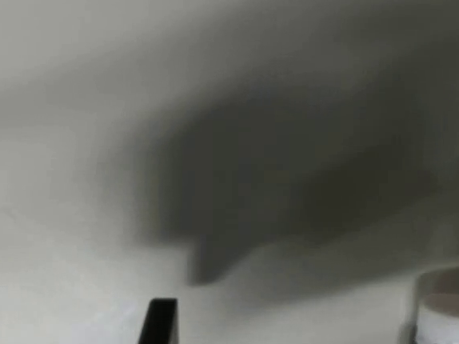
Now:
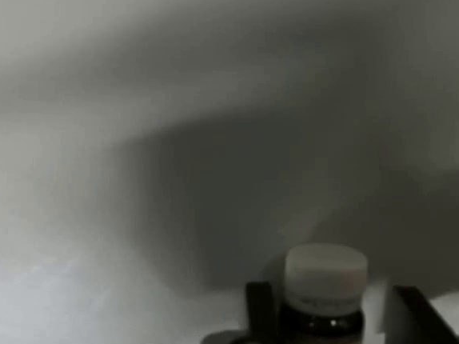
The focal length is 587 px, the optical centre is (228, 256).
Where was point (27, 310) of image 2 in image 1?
out of view
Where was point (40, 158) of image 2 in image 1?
[103, 221]
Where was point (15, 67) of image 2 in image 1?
[84, 146]
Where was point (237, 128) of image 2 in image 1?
[272, 195]
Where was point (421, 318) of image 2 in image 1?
on the gripper
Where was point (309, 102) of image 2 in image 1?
[335, 172]
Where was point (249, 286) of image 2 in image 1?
moved
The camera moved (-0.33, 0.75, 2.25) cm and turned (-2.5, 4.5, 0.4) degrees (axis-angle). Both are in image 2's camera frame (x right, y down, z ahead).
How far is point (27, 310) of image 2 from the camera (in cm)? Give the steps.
Same point in image 1: out of view, so can't triangulate
Depth ≈ 17.1 cm
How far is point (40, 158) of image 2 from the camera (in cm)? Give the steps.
Same point in image 1: (103, 221)
Lens distortion: small
With the camera's turn undone = (103, 221) rotated by (2.5, -4.5, -0.4) degrees = (53, 195)
Shift in y = 195 − 158 = 37 px
Pixels from centre = 195 − 256 = -61 px
Depth = (focal length × move down − pixels from centre × move ahead) ÷ shift = (587 × 0.75 − (-61) × 2.25) ÷ 37 = (440.25 − (-137.25)) ÷ 37 = 577.5 ÷ 37 = 15.6 cm
